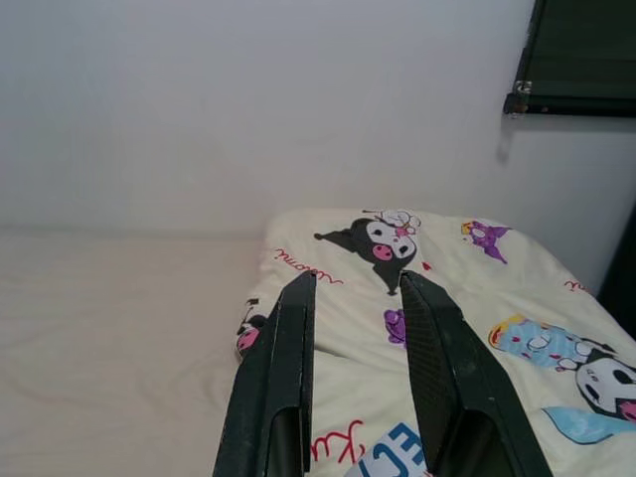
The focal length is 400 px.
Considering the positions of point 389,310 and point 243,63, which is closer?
point 389,310

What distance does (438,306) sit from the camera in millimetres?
88

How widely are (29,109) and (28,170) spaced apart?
144mm

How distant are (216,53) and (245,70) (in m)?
0.069

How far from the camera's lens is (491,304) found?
0.735 m

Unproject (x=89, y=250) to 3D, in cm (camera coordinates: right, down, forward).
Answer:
(-52.9, 3.9, 90.7)

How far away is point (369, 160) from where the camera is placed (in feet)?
3.138

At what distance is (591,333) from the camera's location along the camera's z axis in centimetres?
66.9

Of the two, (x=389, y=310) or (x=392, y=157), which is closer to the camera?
(x=389, y=310)

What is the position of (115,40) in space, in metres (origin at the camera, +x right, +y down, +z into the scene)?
(-0.426, -0.402, 0.821)

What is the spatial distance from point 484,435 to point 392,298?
0.675 meters

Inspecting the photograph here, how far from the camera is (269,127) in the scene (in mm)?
909

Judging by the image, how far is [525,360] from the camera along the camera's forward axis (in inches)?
23.46

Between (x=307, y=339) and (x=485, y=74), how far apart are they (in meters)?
0.967

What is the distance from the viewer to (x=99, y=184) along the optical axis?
948 mm

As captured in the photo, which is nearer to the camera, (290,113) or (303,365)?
(303,365)

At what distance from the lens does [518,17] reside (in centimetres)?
84.7

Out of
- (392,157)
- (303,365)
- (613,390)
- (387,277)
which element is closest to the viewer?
(303,365)

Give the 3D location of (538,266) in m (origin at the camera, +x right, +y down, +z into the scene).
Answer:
(0.458, 0.070, 0.839)

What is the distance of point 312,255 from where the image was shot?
31.93 inches

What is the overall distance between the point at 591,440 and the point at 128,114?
3.212 feet

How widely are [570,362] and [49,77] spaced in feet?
3.686

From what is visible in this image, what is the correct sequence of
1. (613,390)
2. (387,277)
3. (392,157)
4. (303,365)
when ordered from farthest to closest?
(392,157)
(387,277)
(613,390)
(303,365)
